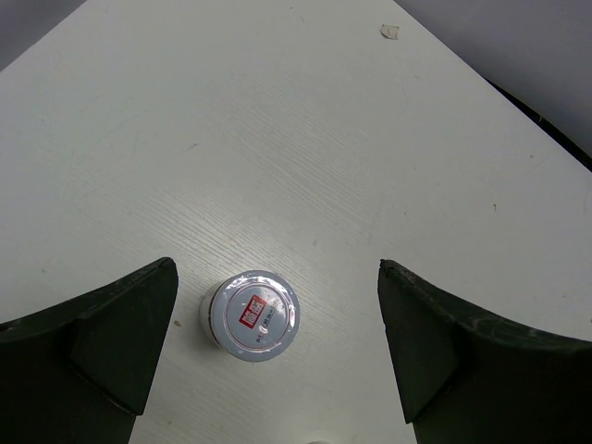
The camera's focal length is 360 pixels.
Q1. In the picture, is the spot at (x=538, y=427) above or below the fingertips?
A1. The spot at (x=538, y=427) appears below the fingertips in the picture.

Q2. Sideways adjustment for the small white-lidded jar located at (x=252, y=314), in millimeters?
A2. 20 millimeters left.

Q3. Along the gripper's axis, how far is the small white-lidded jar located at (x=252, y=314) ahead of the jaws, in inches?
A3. 1.0 inches from the fingertips.

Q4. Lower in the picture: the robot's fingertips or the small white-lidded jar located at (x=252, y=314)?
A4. In the picture, the small white-lidded jar located at (x=252, y=314) appears lower than the robot's fingertips.

